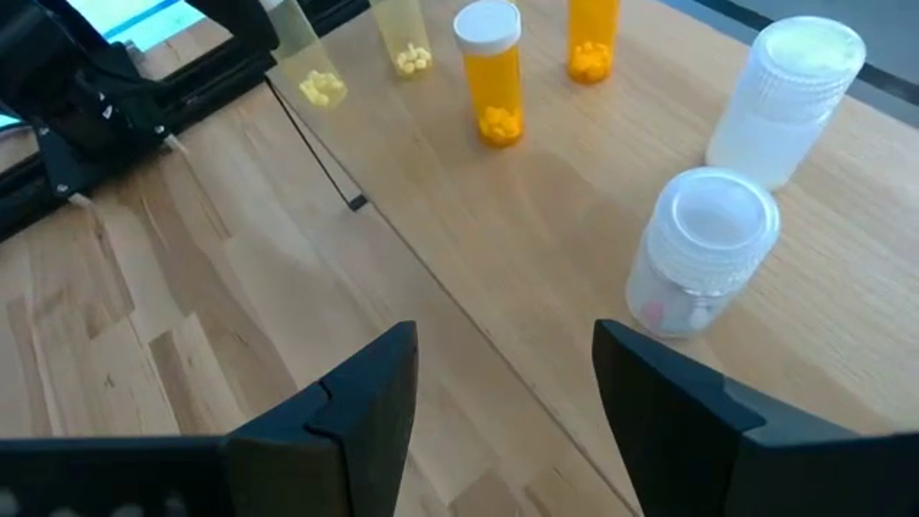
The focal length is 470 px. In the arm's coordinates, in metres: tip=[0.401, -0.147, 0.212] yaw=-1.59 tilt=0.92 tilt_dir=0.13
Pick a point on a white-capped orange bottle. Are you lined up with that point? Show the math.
White-capped orange bottle: pixel (490, 72)
Spot straight below the gripper: (535, 412)
Error right in the image ≈ -0.005 m
Error up in the image ≈ 0.122 m
Image right, in the arm's axes = (cos(yaw), sin(yaw)) = (cos(-1.59), sin(-1.59)) = (-0.019, -1.000)
Image up, in the arm's axes = (-sin(yaw), cos(yaw)) = (1.000, -0.019)
Move = error right · image right + error up · image up = -0.005 · (-0.019, -1.000) + 0.122 · (1.000, -0.019) = (0.122, 0.003) m
New position = tip + move = (0.401, -0.147) + (0.122, 0.003) = (0.523, -0.144) m
Distance to move = √(0.122² + 0.003²) = 0.122 m
Lined up (within 0.02 m)? 0.122 ≥ 0.02, so no
